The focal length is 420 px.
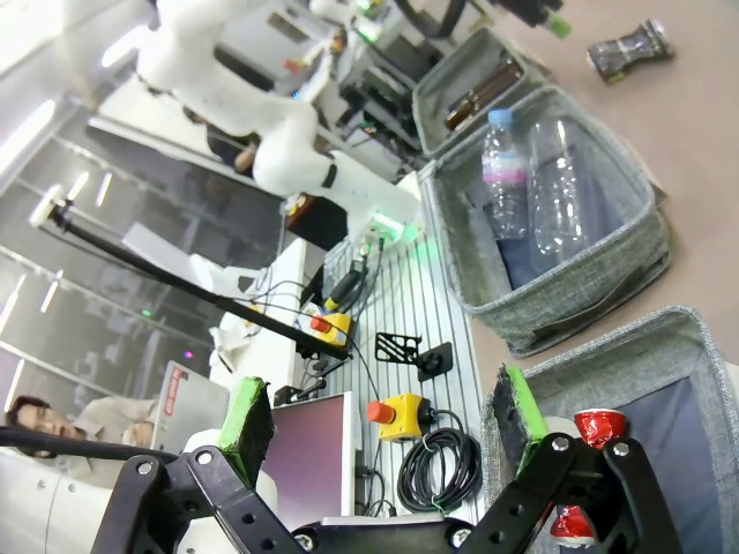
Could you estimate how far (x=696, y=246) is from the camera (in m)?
0.333

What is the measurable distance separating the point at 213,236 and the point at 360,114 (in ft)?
5.950

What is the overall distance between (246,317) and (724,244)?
27.40 inches

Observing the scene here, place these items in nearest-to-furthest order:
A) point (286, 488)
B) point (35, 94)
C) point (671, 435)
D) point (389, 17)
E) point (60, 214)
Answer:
point (671, 435) → point (60, 214) → point (286, 488) → point (389, 17) → point (35, 94)

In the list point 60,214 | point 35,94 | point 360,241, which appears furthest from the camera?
point 35,94

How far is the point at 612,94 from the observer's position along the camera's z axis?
49.0 centimetres

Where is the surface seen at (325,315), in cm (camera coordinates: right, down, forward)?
(-12.0, 8.0, 111.4)

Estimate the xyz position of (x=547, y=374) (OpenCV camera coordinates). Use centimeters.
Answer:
(16.2, 8.1, 35.5)

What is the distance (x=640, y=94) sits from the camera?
449 millimetres

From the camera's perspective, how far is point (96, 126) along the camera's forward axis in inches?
118.31

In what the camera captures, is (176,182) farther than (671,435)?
Yes

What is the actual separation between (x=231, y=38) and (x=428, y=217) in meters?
3.482

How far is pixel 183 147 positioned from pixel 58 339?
6.745ft

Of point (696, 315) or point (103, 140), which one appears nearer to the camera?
point (696, 315)

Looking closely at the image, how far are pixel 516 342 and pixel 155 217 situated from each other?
139.44 inches

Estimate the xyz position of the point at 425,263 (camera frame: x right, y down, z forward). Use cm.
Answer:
(12.2, -4.8, 92.4)

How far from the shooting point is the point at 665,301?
34.6 cm

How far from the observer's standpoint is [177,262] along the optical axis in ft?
3.636

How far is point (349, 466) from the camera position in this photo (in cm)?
75.0

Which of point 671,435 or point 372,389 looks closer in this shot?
point 671,435

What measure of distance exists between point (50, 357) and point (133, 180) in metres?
1.672

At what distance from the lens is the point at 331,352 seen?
0.852 meters

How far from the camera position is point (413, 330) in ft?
2.821
